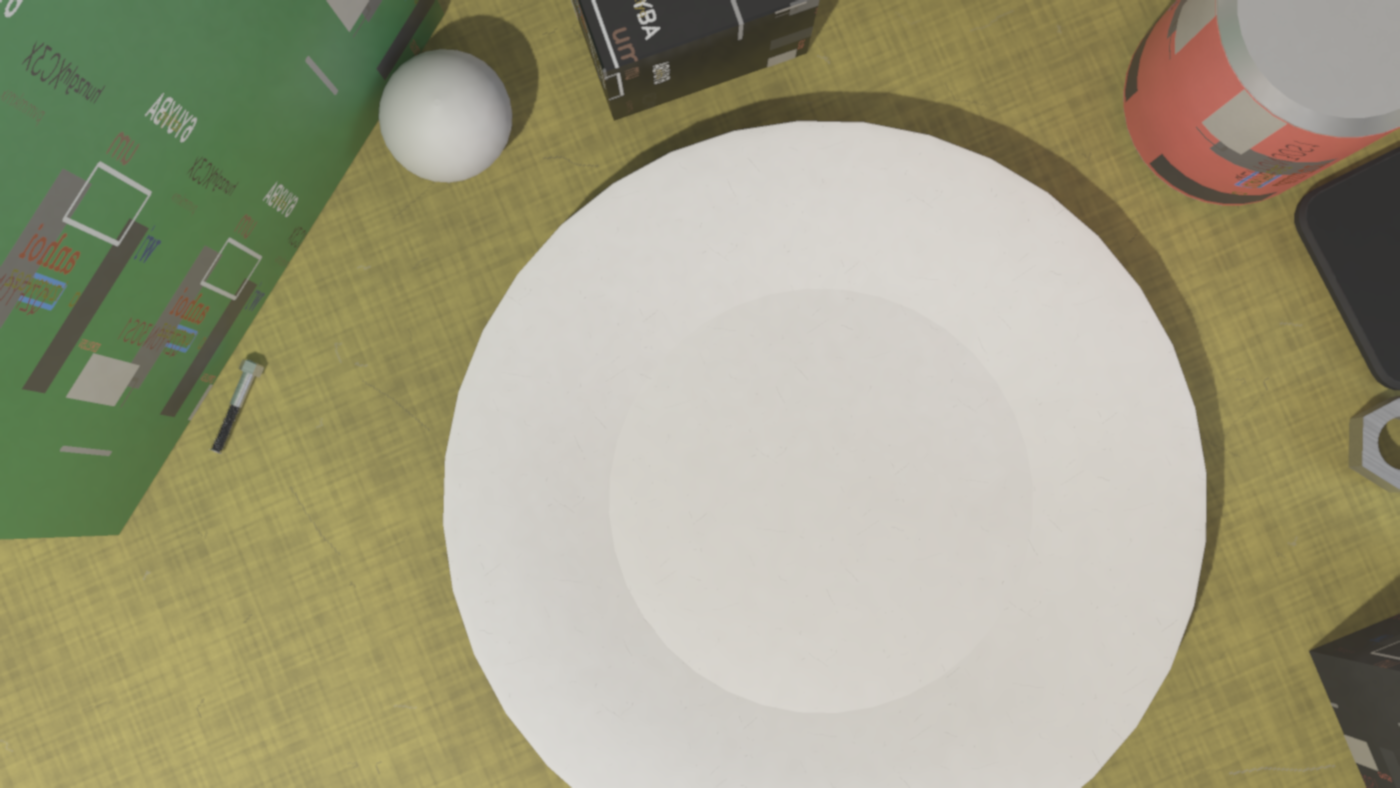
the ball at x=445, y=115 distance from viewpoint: 589 mm
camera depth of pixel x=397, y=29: 589 mm
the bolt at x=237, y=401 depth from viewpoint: 618 mm
